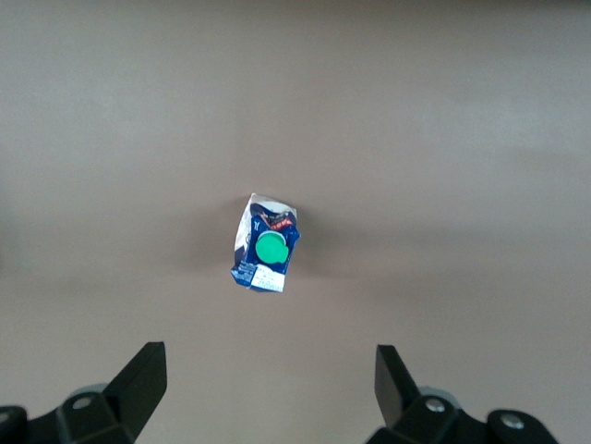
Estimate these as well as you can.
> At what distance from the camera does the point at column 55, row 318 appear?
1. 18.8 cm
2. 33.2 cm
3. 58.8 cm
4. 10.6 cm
3. 58.8 cm
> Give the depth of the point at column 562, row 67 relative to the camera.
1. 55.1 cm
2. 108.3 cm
1. 55.1 cm
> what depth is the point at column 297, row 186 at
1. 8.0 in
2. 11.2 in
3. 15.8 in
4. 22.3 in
4. 22.3 in
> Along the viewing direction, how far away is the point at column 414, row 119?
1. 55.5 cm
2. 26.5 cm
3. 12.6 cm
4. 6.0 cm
1. 55.5 cm
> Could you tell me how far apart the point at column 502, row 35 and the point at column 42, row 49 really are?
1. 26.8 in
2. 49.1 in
1. 26.8 in
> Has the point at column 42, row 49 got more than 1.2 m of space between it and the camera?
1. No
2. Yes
1. No
